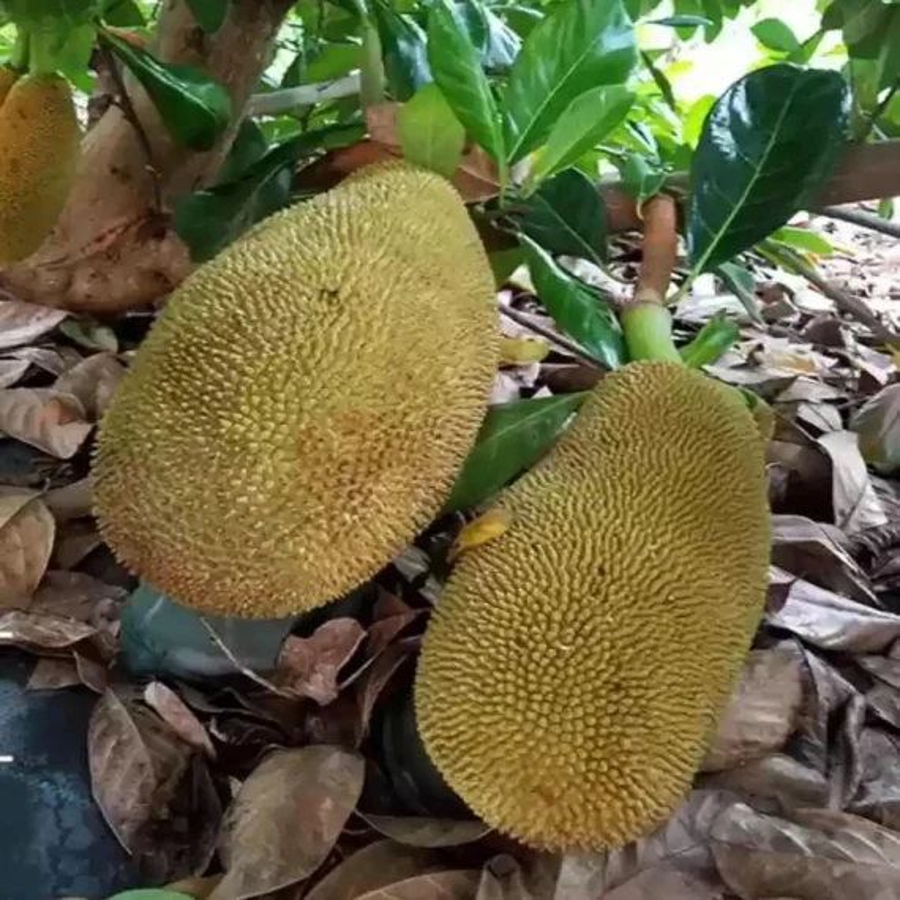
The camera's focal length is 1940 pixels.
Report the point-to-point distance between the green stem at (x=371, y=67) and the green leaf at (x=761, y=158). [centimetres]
The distance is about 38 centimetres.
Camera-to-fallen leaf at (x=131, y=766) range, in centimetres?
Its depth is about 157 centimetres.
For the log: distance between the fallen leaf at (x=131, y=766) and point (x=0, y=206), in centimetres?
Best guess: 57 centimetres.
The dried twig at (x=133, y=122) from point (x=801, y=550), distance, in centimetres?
Estimated: 79 centimetres.
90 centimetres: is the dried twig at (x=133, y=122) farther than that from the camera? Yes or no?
yes
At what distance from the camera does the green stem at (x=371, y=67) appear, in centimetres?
Around 184 centimetres.
